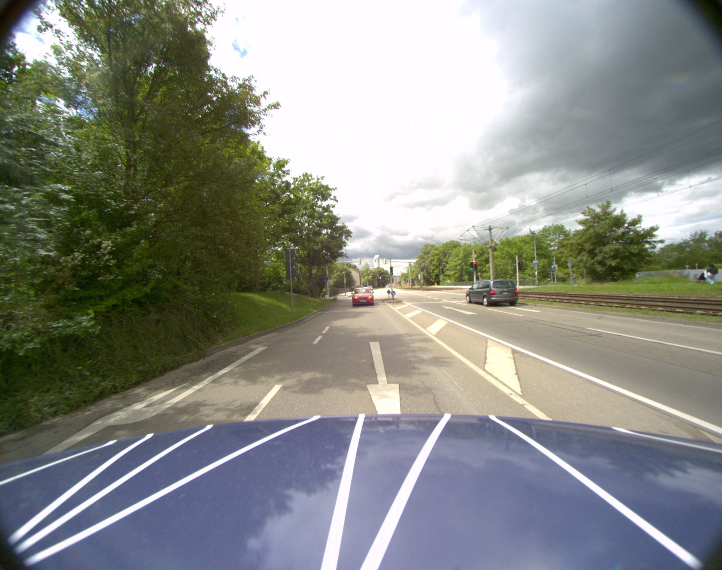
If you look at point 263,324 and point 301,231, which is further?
point 301,231

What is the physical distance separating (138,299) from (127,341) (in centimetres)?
96

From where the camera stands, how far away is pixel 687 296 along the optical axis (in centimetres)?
1435

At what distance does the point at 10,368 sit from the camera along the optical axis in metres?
3.25

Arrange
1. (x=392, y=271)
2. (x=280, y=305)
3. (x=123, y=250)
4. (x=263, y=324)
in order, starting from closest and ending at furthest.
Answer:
(x=123, y=250) < (x=263, y=324) < (x=280, y=305) < (x=392, y=271)

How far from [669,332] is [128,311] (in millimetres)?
13823

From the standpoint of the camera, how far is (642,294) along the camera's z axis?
1677cm

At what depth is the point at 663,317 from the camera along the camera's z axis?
8.75 m

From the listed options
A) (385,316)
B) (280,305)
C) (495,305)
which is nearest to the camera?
(385,316)

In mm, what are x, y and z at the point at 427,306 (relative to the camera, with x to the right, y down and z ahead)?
(4659, 1340, 18125)

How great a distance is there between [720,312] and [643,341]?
23.0ft

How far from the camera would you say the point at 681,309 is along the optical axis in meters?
10.6

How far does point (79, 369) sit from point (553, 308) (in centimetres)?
1669

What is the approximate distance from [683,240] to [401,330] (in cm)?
6880

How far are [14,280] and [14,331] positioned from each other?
2.96 feet

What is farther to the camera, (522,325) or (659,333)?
(522,325)

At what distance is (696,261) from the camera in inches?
1860

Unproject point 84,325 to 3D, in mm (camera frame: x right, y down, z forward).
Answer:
(-4204, 572, 3833)

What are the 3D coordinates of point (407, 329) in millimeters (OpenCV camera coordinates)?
(1649, 1525, 9383)

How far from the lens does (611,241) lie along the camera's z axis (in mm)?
29418

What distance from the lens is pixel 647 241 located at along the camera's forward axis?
2736 cm

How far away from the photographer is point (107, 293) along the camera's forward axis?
16.3ft

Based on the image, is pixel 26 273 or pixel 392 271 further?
pixel 392 271
